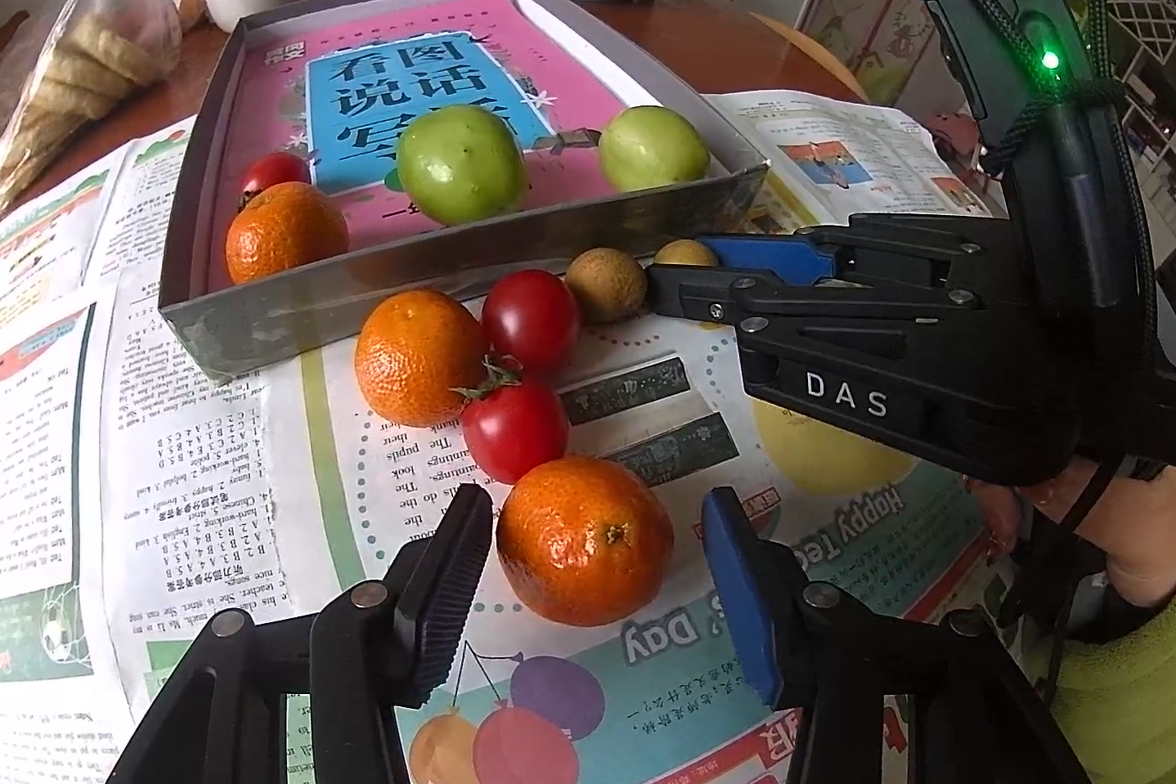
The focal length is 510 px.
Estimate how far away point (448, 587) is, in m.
0.082
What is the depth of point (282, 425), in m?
0.135
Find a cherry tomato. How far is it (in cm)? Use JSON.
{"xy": [277, 168], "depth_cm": 15.2}
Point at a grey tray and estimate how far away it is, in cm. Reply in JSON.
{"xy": [241, 329], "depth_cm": 12.5}
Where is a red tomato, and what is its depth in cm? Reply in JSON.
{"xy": [531, 315], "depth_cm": 14.2}
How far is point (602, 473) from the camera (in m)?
0.109
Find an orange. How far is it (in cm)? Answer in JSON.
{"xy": [586, 540], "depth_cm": 9.8}
